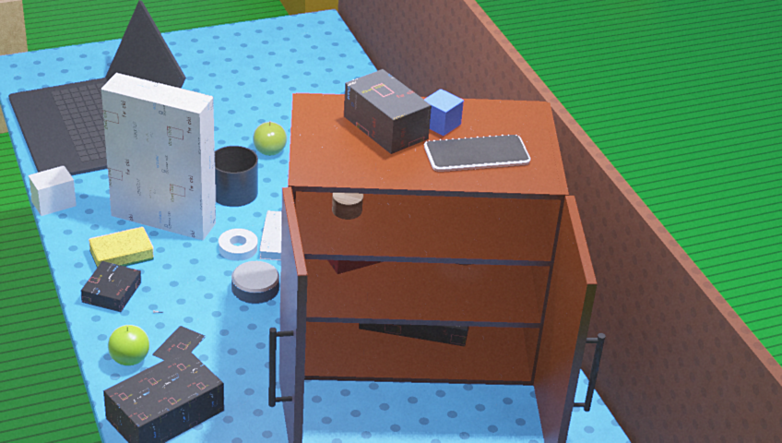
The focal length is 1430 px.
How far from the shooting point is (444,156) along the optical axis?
7.185 ft

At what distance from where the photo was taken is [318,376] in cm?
236.5

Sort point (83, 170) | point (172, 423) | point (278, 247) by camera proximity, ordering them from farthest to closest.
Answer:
point (83, 170) → point (278, 247) → point (172, 423)

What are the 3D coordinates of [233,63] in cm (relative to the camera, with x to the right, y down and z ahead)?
(-34.5, -34.7, 313.2)

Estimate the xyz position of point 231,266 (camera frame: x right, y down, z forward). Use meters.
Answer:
(-0.289, 0.081, 2.589)

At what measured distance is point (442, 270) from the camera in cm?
239.4

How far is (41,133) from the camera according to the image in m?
2.86

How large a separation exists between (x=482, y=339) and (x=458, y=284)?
0.14 meters

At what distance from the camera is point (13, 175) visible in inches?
157.78

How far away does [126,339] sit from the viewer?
2.33m

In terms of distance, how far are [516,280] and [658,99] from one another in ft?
7.49

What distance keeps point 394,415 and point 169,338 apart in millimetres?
415

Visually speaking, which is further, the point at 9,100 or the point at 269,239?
the point at 9,100

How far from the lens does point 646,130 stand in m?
4.38

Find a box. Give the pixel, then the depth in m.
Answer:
(164, 400), 2.225 m

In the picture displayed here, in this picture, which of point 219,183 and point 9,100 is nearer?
point 219,183

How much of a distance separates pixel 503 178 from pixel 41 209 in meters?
0.96

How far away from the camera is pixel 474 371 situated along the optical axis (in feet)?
7.86
